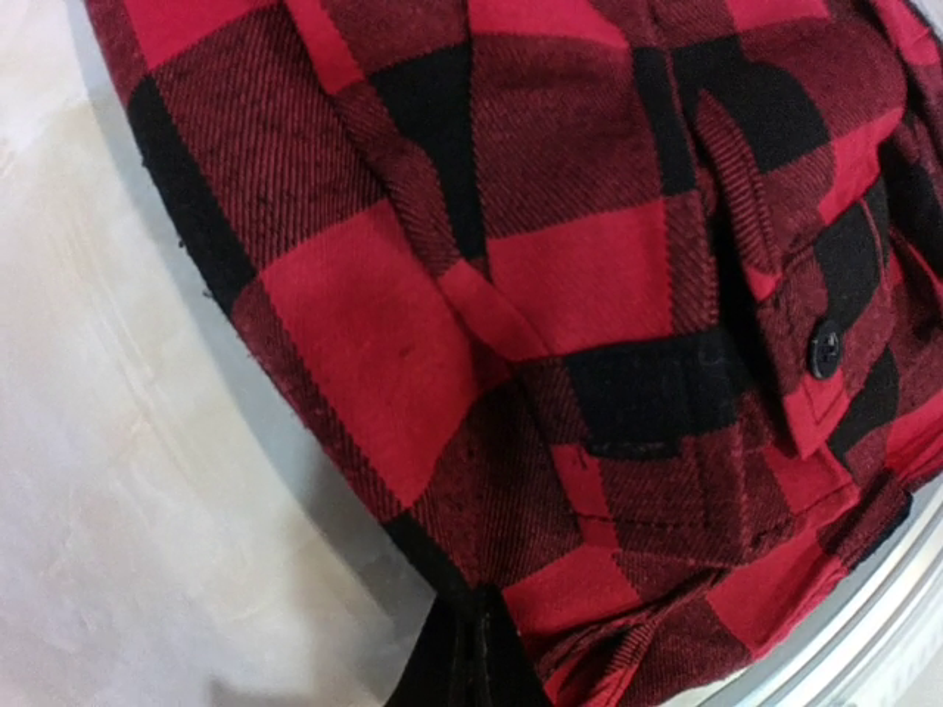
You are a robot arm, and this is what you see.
Which horizontal direction does the plaid cloth at <584, 268> take toward the dark button in this image, right or left? Answer in JSON.
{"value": "right"}
Considering only down and up in the image, which one brings the gripper closer to the plaid cloth at <584, 268>? Answer in JSON.
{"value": "up"}
